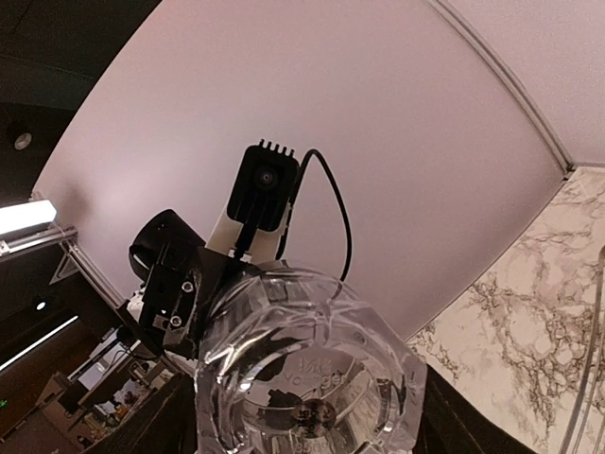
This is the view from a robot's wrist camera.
closer to camera: the surface at (75, 196) or the surface at (482, 21)? Tell me briefly.
I'd say the surface at (482, 21).
nearer the camera? the surface at (470, 393) or the surface at (72, 73)
Tell me briefly.
That's the surface at (470, 393).
Hey, which is nearer the camera, the surface at (519, 357) or the surface at (539, 132)? Tell me briefly.
Should be the surface at (519, 357).
how far is it the surface at (524, 28) to the surface at (75, 196)
[centimetres] Tell me briefly.
Straight line: 105.3 cm.
